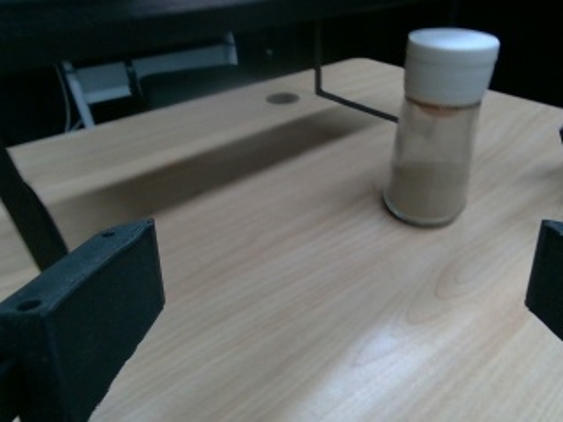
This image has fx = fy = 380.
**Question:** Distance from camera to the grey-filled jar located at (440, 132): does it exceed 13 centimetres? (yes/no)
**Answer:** yes

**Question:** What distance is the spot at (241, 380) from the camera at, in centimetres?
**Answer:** 18.6

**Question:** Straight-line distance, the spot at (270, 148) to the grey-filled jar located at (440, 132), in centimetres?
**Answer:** 18.8

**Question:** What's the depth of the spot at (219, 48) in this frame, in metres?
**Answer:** 1.289

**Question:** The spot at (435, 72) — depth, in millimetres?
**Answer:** 214

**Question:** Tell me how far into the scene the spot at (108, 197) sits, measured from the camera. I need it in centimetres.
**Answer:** 32.4

